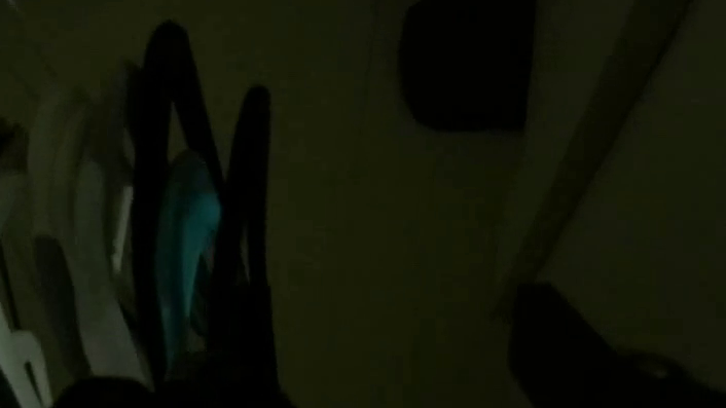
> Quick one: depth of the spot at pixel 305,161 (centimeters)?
80.4 cm
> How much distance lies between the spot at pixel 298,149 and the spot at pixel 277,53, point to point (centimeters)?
12.4 cm
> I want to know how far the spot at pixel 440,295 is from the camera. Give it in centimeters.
74.7 cm
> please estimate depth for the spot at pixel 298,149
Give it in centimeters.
80.9 cm
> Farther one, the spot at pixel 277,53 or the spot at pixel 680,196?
the spot at pixel 277,53
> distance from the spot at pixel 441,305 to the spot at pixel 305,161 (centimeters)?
20.7 cm
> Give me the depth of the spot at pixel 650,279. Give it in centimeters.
31.5 cm
